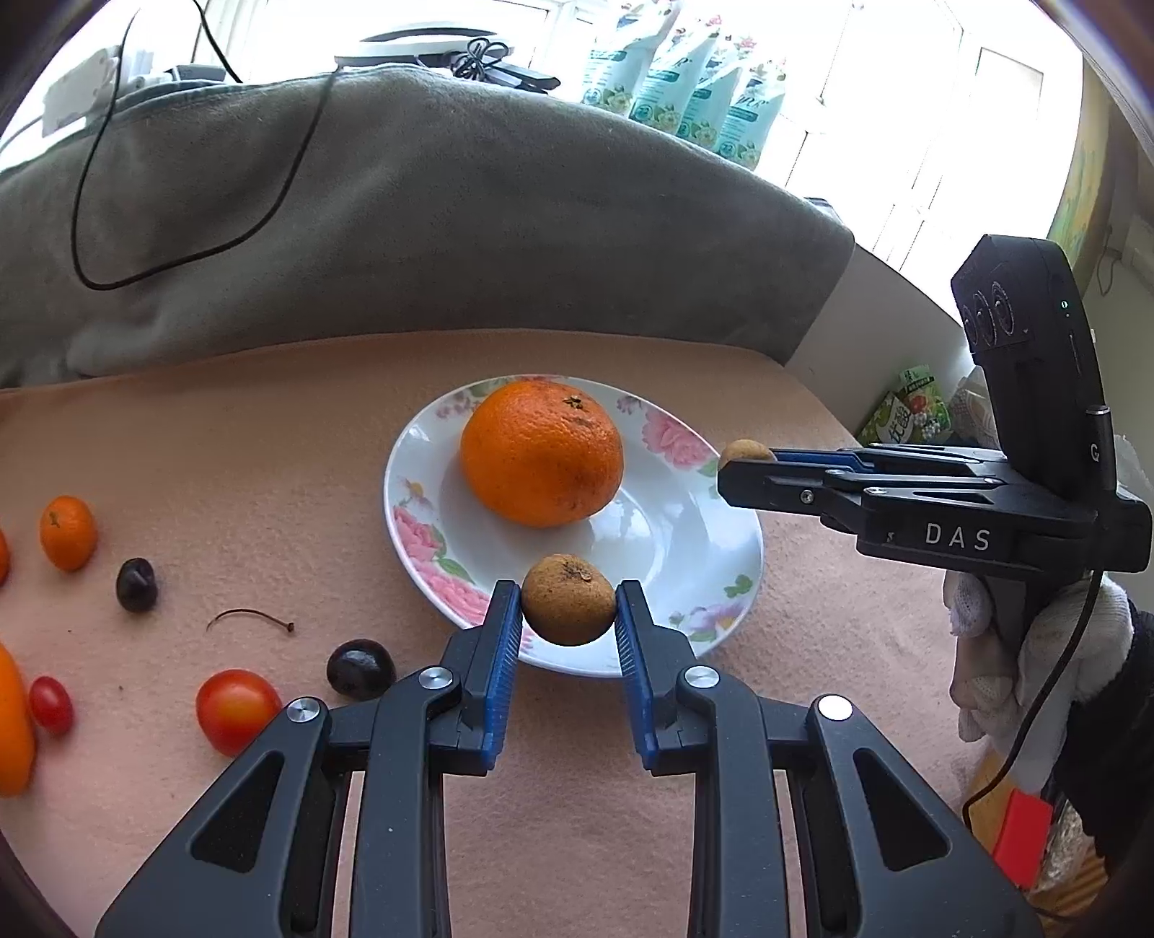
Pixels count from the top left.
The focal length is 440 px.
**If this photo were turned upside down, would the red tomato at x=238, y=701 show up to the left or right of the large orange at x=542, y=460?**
right

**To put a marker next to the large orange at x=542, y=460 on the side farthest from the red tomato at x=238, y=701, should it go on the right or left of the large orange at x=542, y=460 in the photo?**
right

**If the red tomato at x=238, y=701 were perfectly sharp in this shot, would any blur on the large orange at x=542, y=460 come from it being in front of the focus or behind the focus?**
behind the focus

